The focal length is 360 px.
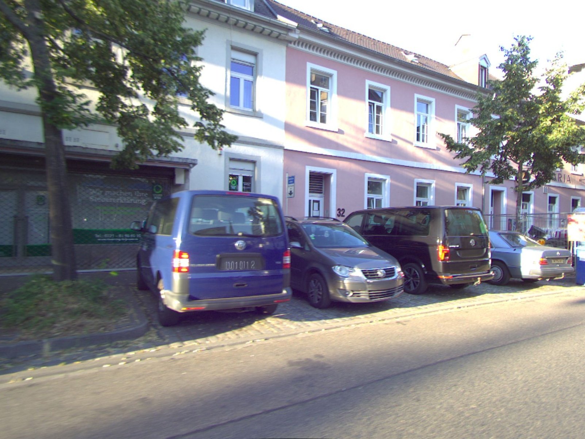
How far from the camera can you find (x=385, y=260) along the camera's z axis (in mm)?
6555

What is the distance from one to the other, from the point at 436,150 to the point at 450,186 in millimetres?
2014

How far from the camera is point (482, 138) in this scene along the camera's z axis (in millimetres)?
13018

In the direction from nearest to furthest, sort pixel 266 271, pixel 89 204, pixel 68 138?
1. pixel 266 271
2. pixel 68 138
3. pixel 89 204

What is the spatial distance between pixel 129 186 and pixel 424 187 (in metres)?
13.1

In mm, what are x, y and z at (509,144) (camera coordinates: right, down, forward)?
(8207, -2735, 13593)

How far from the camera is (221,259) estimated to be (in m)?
5.01

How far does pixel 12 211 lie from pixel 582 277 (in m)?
15.9

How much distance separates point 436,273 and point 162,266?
5452 millimetres

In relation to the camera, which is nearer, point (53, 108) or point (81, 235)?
point (53, 108)

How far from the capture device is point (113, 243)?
10.6 metres

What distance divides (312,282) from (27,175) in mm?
8967

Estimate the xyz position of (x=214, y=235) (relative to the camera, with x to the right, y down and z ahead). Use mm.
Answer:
(-1068, 206, 4910)

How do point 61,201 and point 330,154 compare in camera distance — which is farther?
point 330,154

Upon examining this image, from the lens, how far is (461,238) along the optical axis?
767 cm

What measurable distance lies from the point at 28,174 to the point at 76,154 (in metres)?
2.51

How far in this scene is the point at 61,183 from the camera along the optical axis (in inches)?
231

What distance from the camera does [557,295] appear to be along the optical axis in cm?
805

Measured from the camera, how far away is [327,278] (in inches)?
250

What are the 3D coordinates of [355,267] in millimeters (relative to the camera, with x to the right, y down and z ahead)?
(1118, 825, 6360)

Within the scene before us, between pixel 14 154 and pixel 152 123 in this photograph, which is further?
pixel 14 154

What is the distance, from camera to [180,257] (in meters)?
4.75

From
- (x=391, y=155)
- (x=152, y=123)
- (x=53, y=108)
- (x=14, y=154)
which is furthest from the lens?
(x=391, y=155)
